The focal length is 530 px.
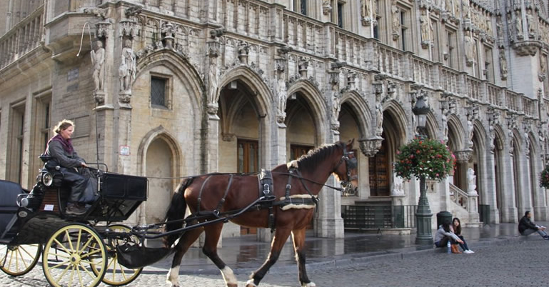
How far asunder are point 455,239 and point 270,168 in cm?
551

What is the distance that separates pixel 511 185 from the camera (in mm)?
29559

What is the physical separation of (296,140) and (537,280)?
44.0 feet

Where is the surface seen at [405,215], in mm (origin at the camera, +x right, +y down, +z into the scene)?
(5274, 2884, 21749)

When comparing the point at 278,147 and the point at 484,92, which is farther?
the point at 484,92

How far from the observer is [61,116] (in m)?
14.0

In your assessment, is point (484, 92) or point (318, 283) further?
point (484, 92)

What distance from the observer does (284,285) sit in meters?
8.62

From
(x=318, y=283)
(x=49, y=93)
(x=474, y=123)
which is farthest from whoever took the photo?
(x=474, y=123)

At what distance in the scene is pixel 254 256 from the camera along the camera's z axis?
12.3m

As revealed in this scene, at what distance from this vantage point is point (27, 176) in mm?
15399

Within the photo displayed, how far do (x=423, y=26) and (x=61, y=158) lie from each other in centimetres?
2175

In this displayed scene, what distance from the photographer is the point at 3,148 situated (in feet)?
57.3

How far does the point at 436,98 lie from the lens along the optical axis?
82.0 feet

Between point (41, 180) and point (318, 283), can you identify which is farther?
point (318, 283)

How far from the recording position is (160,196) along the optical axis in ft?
46.8

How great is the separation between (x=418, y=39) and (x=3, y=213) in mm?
21382

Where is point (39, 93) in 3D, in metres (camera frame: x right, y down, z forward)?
(-6.98, -1.50, 15.60)

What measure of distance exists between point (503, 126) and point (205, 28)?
21.4m

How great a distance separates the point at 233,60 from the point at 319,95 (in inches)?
164

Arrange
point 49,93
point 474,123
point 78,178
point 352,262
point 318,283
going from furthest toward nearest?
1. point 474,123
2. point 49,93
3. point 352,262
4. point 318,283
5. point 78,178

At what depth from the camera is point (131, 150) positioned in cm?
1292

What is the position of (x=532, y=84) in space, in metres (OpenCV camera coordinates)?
(15.80, -3.61, 33.33)
